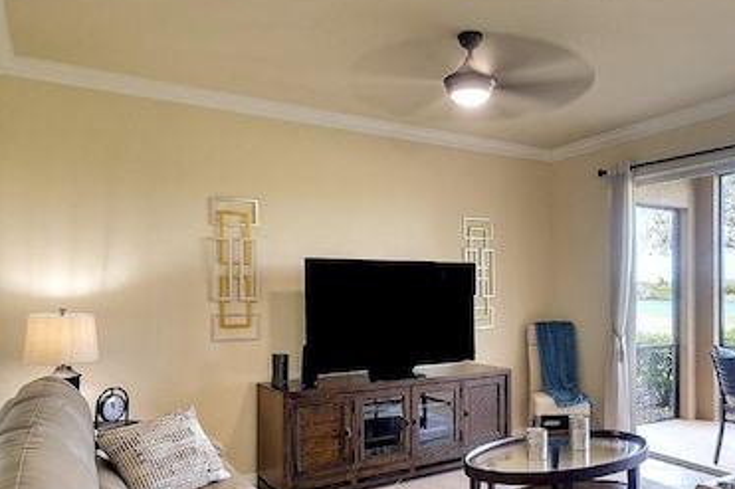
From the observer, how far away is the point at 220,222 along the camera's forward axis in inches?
177

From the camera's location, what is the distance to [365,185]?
16.4 feet

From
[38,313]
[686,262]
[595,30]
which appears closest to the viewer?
[595,30]

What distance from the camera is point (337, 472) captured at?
13.7 ft

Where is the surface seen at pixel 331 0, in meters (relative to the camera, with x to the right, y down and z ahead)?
(-0.15, -1.13, 3.04)

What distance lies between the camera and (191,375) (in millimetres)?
4362

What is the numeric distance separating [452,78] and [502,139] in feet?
7.79

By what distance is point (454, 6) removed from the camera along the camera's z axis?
118 inches

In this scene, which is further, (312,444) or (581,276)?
(581,276)

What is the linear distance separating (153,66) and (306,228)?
4.66ft

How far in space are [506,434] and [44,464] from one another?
12.5 ft

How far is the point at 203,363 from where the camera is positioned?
4401mm

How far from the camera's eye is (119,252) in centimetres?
426

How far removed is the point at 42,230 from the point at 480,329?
3.25 metres

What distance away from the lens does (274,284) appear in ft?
15.2

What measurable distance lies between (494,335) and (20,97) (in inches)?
149

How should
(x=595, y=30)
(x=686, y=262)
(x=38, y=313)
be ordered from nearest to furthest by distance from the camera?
(x=595, y=30), (x=38, y=313), (x=686, y=262)

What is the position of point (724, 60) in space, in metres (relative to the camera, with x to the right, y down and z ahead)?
(2.08, -1.08, 3.46)

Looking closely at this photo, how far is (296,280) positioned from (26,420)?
2.73 meters

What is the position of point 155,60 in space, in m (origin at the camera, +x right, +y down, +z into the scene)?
(-1.19, -1.07, 3.99)

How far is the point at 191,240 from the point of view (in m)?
4.43

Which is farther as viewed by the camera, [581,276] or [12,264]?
[581,276]
